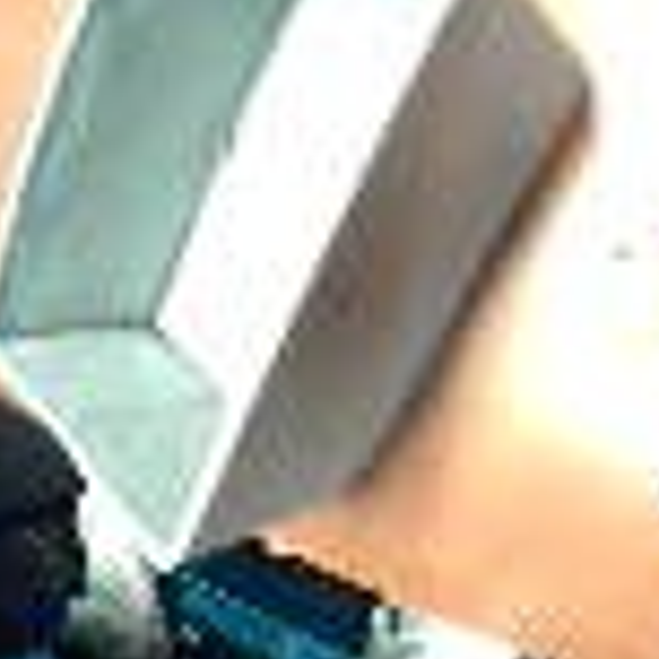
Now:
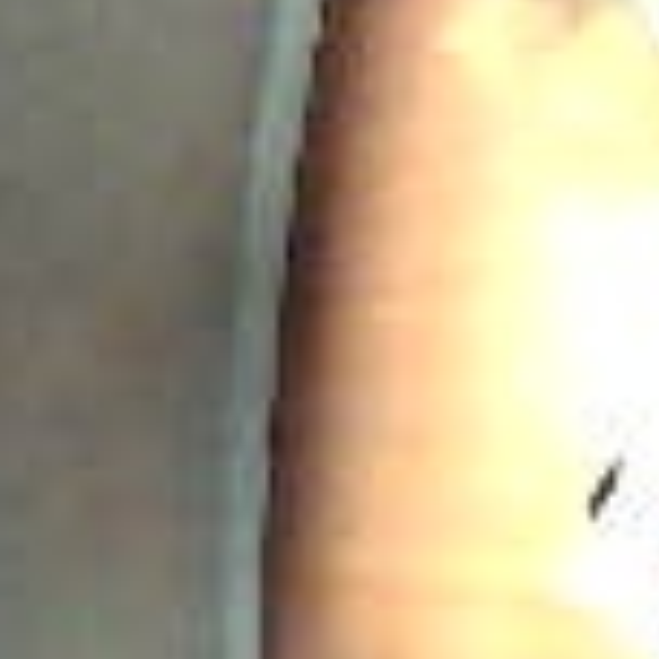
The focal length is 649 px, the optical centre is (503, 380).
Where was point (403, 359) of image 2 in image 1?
[526, 291]
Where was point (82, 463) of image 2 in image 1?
[429, 294]
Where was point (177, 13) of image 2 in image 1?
[506, 173]
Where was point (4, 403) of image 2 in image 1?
[429, 271]
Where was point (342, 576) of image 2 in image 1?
[472, 357]
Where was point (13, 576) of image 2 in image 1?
[400, 322]
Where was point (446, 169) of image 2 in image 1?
[560, 241]
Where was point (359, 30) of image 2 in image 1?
[544, 184]
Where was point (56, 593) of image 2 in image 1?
[402, 332]
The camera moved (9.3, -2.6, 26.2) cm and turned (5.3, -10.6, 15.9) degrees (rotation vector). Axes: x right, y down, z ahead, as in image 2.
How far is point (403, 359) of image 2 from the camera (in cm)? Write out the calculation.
Same point in image 1: (526, 291)
Lens distortion: small
With the camera's turn undone = (526, 291) rotated by (-5.3, 10.6, -15.9) degrees = (629, 330)
Shift in x = 629 − 403 = 226 px
Pixels from centre = 629 − 503 = 126 px
Depth = (focal length × move right − pixels from centre × move ahead) ÷ shift = (649 × 9.3 − 126 × 26.2) ÷ 226 = (6035.7 − 3301.2) ÷ 226 = 2734.5 ÷ 226 = 12.1 cm
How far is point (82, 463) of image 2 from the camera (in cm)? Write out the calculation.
Same point in image 1: (429, 294)
Lens distortion: too large to triangulate
Depth by eye ≈ 10.2 cm
